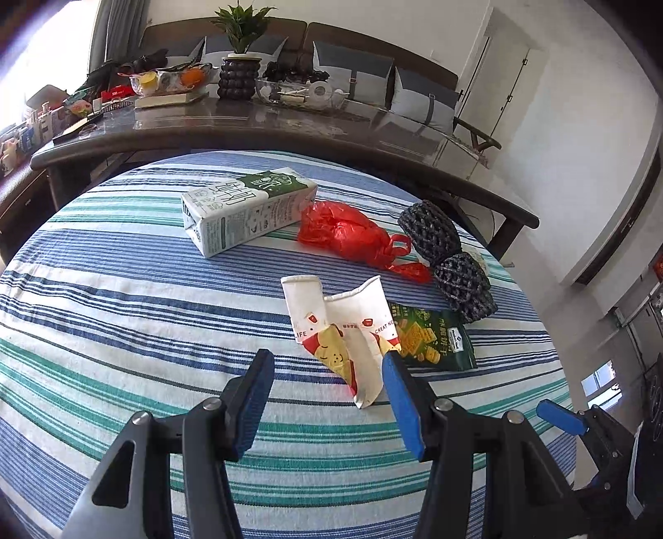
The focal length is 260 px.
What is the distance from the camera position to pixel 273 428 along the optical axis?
0.395 feet

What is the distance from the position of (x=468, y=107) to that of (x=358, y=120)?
9.744 ft

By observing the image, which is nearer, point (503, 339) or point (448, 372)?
point (448, 372)

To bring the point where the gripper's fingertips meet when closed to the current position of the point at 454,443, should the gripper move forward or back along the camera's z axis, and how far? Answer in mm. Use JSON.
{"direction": "back", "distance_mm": 74}

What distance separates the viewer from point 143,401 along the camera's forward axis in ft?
0.34

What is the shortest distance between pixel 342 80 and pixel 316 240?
1.71 metres

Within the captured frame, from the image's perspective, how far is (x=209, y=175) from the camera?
0.27 metres

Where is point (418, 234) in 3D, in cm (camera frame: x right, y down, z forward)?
(8.0, -4.5, 20.8)

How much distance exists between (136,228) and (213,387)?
168 millimetres

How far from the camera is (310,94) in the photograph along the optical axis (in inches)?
17.68

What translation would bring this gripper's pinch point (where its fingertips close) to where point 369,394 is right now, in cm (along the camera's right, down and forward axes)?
(2.5, 2.9, 0.9)

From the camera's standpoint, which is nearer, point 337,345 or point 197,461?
point 197,461

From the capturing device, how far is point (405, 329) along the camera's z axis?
0.17 metres

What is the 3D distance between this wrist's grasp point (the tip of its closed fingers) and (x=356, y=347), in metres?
0.03

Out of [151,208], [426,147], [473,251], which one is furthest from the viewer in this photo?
[426,147]

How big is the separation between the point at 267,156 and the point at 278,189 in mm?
179

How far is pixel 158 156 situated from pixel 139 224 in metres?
0.22

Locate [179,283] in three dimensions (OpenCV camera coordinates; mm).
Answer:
(-106, -2, 162)

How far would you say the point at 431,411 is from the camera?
0.07m

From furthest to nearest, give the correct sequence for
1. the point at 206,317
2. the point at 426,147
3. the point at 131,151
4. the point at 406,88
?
the point at 406,88, the point at 426,147, the point at 131,151, the point at 206,317

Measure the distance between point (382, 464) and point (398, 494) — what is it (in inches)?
0.91

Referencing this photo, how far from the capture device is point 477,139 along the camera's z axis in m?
1.45

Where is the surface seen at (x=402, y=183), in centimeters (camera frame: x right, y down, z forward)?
(13.7, -18.8, 42.1)

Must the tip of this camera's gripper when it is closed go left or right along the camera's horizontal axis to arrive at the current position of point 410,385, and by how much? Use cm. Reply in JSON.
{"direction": "right", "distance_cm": 3.2}

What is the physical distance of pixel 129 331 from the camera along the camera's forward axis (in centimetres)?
12.6

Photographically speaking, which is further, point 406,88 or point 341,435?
point 406,88

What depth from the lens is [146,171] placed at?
24.9 centimetres
